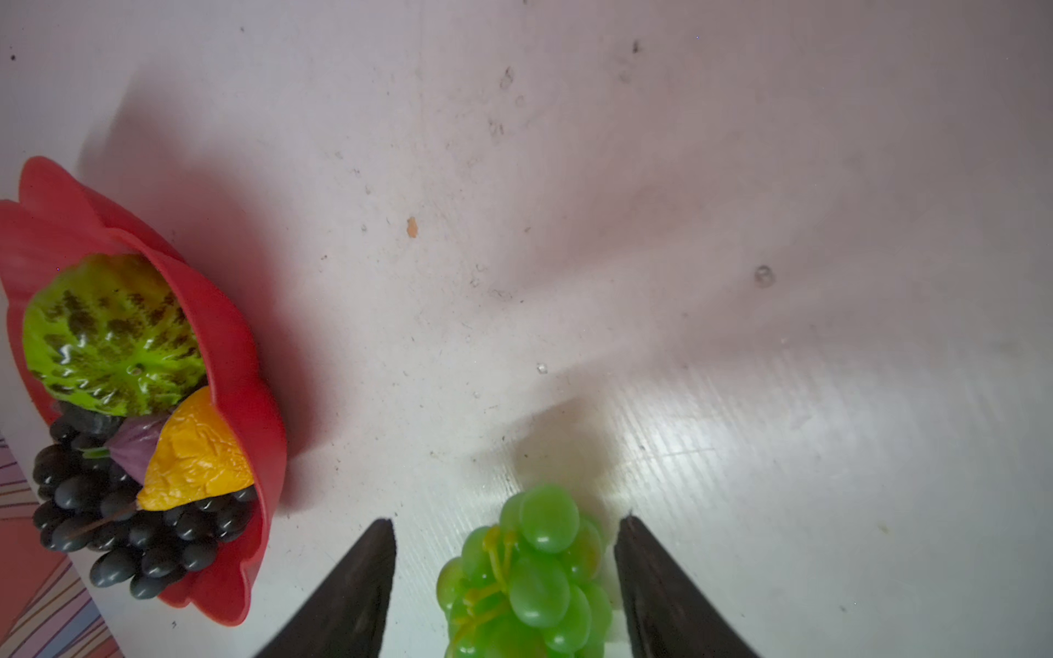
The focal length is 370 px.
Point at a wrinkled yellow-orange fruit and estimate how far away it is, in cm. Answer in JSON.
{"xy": [199, 462], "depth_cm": 17.0}
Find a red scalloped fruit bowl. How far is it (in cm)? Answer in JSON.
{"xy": [82, 225], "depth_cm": 16.0}
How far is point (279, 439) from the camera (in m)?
0.188
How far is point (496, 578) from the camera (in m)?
0.115
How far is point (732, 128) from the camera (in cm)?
10.2
